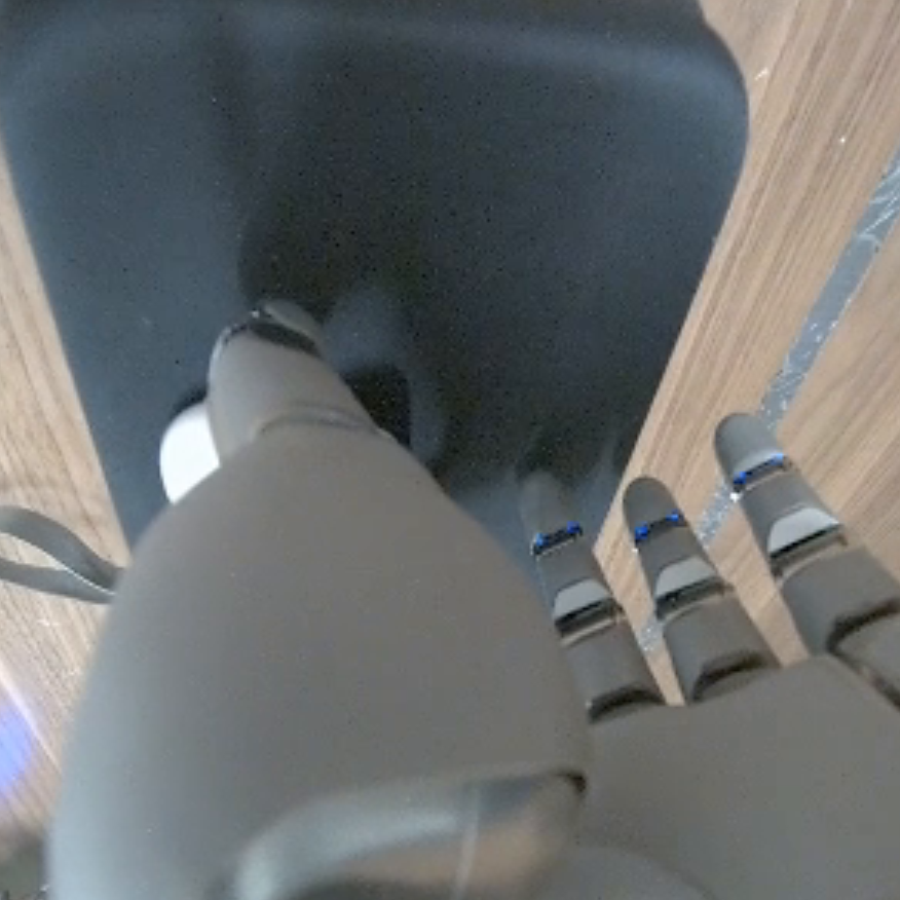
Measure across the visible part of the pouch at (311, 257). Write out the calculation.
Actual span ≈ 13.9 cm
Edge pixels: (35, 257), (707, 257)
Apparent span = 707 - 35 = 672 px
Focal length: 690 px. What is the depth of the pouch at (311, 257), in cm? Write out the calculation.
Distance = focal length · actual span / apparent span = 690 · 13.9 / 672 = 14.3 cm
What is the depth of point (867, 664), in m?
0.073
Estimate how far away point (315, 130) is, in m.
0.121
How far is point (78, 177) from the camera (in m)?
0.116
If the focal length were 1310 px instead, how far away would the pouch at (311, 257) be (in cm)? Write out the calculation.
Distance = focal length · actual span / apparent span = 1310 · 13.9 / 672 = 27.1 cm
